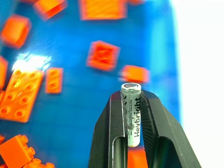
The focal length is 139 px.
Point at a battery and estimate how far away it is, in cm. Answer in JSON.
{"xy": [132, 116], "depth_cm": 10.0}
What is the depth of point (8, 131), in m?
0.149
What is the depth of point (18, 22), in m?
0.175
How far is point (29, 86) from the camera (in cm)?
16.1
